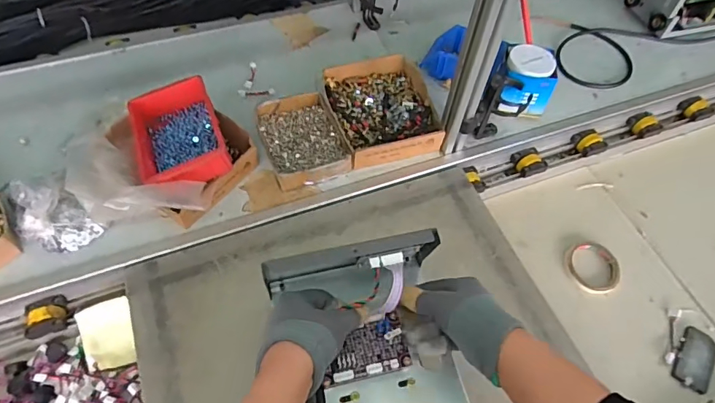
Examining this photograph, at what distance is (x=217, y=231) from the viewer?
2.563ft

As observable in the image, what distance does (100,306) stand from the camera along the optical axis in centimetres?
72.8

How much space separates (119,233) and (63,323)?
0.511 feet

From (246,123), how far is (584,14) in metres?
0.964

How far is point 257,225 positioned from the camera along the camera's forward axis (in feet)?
2.555

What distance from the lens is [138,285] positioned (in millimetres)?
716

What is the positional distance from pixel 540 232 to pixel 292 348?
0.646 meters

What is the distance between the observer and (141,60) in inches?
38.50

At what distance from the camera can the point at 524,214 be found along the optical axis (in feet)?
2.977

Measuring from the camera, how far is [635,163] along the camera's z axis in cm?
100.5

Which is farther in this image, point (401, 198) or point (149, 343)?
point (401, 198)

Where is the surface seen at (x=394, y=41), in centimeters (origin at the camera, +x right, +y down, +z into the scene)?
(8.3, -36.1, 105.4)

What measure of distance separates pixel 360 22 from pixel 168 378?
0.840m

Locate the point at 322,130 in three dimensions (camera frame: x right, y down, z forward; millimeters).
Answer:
(-67, -134, 883)

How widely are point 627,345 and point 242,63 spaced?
2.980 feet

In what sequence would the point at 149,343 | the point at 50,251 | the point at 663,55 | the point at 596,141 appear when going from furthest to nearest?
1. the point at 663,55
2. the point at 596,141
3. the point at 50,251
4. the point at 149,343

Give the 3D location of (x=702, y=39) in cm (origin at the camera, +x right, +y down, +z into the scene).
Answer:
(83.9, -39.4, 113.6)

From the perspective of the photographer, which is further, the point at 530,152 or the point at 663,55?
the point at 663,55

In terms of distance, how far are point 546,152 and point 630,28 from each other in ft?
1.630

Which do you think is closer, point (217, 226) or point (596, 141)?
point (217, 226)

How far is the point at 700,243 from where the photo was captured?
2.984 ft

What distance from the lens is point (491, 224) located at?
2.664ft

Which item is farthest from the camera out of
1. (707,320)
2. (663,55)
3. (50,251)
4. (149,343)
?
(663,55)
